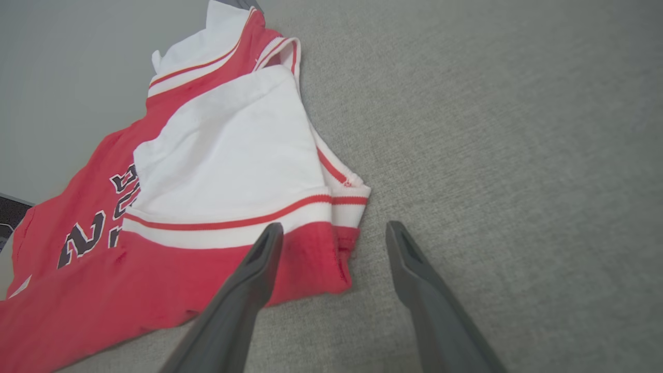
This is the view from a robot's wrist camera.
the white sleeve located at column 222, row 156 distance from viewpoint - 15.8 cm
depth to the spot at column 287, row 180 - 13.5 cm
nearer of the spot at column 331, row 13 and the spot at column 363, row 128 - the spot at column 363, row 128
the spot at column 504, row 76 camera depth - 11.3 cm
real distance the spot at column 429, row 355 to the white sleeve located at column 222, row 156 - 14.9 cm
